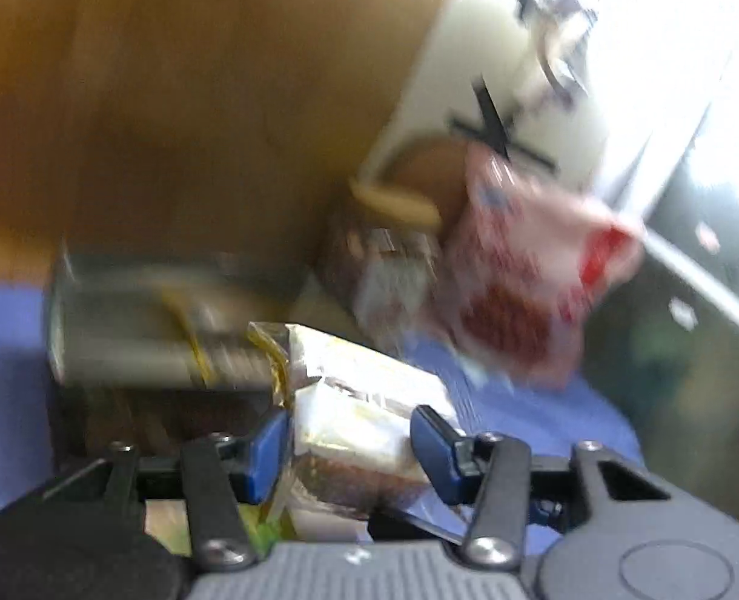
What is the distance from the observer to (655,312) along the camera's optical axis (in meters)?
0.58

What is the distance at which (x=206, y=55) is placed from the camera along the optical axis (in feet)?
0.98

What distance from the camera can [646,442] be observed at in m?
0.58

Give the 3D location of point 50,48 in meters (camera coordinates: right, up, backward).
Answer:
(-0.232, 0.188, -0.231)

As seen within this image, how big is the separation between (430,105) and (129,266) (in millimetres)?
331

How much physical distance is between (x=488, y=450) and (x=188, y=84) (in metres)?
0.34

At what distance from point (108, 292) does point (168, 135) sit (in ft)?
0.47

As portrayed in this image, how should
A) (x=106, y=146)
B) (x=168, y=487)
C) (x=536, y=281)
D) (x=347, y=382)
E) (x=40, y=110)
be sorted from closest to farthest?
(x=168, y=487)
(x=347, y=382)
(x=40, y=110)
(x=106, y=146)
(x=536, y=281)

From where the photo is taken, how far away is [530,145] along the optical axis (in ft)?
1.78

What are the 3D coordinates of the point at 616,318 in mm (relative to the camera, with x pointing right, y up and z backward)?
(384, -26, -628)

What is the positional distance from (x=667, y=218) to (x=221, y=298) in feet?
2.02

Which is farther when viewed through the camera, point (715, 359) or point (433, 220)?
point (715, 359)

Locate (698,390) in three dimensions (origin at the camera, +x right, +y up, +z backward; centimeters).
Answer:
(47.8, -12.7, -51.8)

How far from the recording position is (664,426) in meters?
0.56

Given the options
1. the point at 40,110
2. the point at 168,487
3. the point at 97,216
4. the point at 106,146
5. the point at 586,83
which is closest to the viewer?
the point at 168,487

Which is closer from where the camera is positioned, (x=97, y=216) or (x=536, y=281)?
(x=97, y=216)

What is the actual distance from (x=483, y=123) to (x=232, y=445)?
1.574ft

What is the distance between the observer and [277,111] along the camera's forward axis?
1.178ft

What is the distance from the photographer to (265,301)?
35.1cm

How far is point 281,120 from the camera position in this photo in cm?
36.7

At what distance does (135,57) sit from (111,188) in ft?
0.37

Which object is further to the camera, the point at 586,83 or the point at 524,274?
the point at 586,83

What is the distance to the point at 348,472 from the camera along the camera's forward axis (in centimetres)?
13.8
